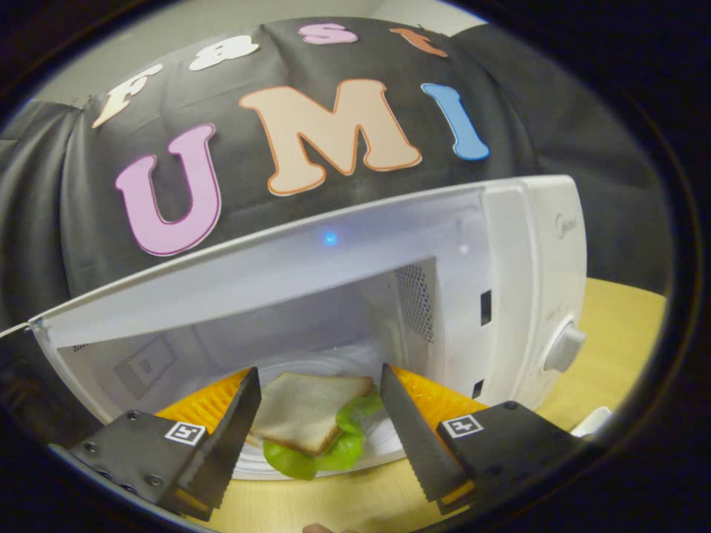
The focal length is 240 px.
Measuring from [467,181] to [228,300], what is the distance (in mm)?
669

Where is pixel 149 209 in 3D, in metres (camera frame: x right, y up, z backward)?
(-0.458, 0.157, -0.371)

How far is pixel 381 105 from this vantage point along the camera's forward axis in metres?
0.473

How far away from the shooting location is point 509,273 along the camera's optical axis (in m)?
0.109

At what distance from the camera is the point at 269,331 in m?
0.361

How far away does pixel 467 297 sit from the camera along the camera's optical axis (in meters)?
0.118

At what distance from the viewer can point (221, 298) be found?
8.8 centimetres

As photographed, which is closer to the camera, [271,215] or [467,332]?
[467,332]

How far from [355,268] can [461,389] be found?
128mm

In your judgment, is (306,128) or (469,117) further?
(469,117)

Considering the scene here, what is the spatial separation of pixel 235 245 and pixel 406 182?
1.656 ft

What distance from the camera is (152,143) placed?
347mm

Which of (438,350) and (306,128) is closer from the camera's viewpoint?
(438,350)

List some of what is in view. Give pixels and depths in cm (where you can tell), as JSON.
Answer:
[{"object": "sandwich", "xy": [308, 410]}, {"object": "wooden tabletop", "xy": [611, 348]}, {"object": "microwave oven", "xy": [507, 282], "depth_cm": 11.1}, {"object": "round knob", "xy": [562, 346]}, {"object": "white plate", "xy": [385, 438]}]

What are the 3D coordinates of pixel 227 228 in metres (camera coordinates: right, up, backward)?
(-0.255, 0.091, -0.424)

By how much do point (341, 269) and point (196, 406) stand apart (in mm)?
102

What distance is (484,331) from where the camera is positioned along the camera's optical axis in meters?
0.124

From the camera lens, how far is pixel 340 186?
1.548 ft
